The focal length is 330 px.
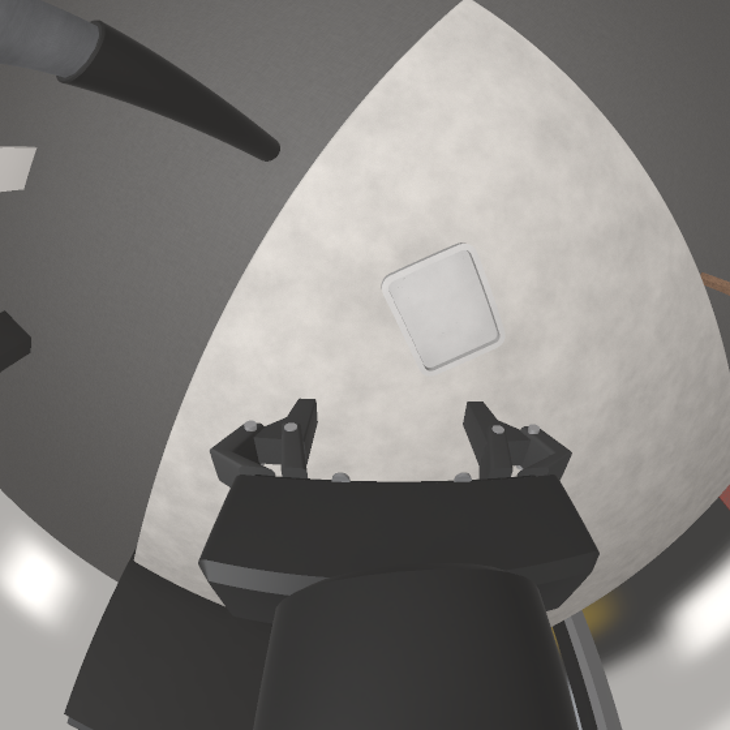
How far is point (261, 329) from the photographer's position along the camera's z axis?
32.1cm

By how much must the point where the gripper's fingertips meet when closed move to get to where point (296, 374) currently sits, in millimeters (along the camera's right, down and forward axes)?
(-84, -10, 207)

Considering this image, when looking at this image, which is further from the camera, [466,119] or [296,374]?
[296,374]

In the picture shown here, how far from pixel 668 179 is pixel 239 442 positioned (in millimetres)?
1867

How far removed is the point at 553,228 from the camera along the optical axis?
0.895 ft

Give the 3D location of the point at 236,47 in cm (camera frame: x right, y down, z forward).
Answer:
(-47.3, -117.0, 73.9)

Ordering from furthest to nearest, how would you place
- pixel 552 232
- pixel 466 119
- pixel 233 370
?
1. pixel 233 370
2. pixel 552 232
3. pixel 466 119

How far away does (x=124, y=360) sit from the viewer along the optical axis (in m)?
1.283

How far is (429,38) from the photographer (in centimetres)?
19.4

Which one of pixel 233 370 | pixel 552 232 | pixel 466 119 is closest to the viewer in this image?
pixel 466 119

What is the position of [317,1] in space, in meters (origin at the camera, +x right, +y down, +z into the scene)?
(-0.175, -1.332, 0.661)

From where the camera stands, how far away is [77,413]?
143.5 cm

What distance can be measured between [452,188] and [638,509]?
719 millimetres

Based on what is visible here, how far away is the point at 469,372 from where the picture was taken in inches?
13.43

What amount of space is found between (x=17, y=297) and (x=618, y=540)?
2.798 meters

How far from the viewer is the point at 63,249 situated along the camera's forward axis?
1.033 metres

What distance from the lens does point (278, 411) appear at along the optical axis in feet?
1.191

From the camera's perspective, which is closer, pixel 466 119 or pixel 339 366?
pixel 466 119

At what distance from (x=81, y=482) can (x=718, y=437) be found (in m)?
3.295

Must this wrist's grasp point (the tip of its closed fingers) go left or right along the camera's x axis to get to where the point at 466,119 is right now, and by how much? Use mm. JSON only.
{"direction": "right", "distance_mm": 81}

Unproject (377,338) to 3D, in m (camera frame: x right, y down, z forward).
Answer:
(0.012, -0.026, 0.325)

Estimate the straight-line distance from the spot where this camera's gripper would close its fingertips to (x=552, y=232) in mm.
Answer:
271

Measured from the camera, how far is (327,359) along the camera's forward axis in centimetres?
33.5

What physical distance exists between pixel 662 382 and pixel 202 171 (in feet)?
4.630

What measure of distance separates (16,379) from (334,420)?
2569 millimetres
